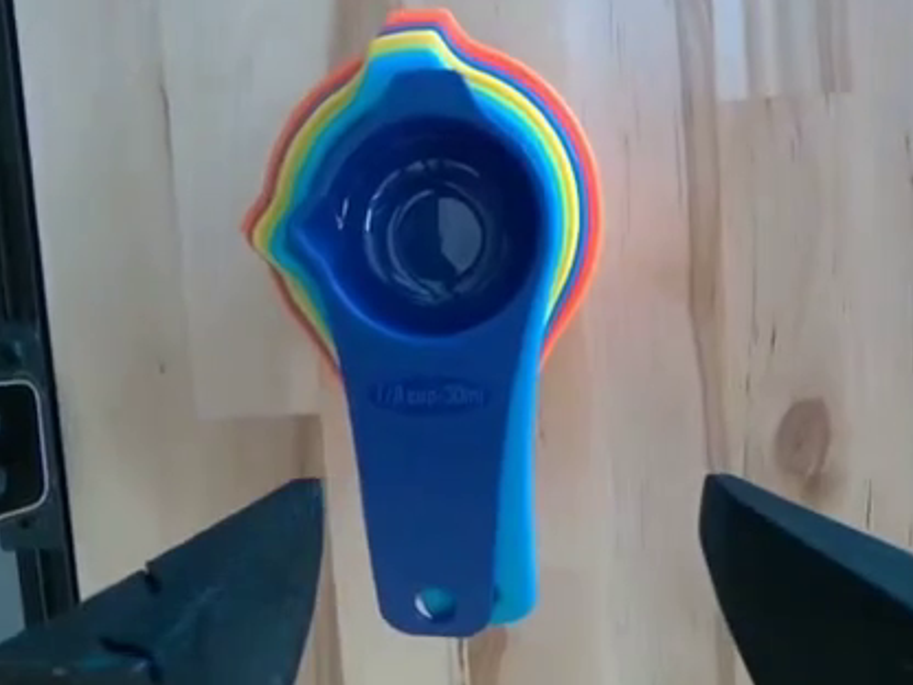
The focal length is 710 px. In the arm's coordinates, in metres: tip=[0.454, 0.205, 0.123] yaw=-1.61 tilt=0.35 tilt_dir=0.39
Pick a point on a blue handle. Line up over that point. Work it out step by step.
Blue handle: at (435, 503)
Going straight down, the gripper lands at: (535, 451)
Offset right in the image ≈ -0.024 m
Offset up in the image ≈ -0.013 m
Image right, in the arm's axes = (cos(yaw), sin(yaw)) = (cos(-1.61), sin(-1.61)) = (-0.039, -0.999)
Image up, in the arm's axes = (-sin(yaw), cos(yaw)) = (0.999, -0.039)
Move = offset right · image right + offset up · image up = -0.024 · (-0.039, -0.999) + (-0.013) · (0.999, -0.039) = (-0.012, 0.024) m
Target = tip + move = (0.454, 0.205) + (-0.012, 0.024) = (0.442, 0.229) m
Length of the move = √((-0.012)² + 0.024²) = 0.027 m
Lined up to begin with (within 0.02 m)? 0.027 ≥ 0.02, so no
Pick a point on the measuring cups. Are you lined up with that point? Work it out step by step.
Measuring cups: at (435, 231)
Going straight down, the gripper lands at: (535, 451)
Offset right in the image ≈ -0.024 m
Offset up in the image ≈ 0.052 m
Image right, in the arm's axes = (cos(yaw), sin(yaw)) = (cos(-1.61), sin(-1.61)) = (-0.039, -0.999)
Image up, in the arm's axes = (-sin(yaw), cos(yaw)) = (0.999, -0.039)
Move = offset right · image right + offset up · image up = -0.024 · (-0.039, -0.999) + 0.052 · (0.999, -0.039) = (0.053, 0.022) m
Target = tip + move = (0.454, 0.205) + (0.053, 0.022) = (0.507, 0.227) m
Length of the move = √(0.053² + 0.022²) = 0.057 m
Lined up (within 0.02 m)? 0.057 ≥ 0.02, so no
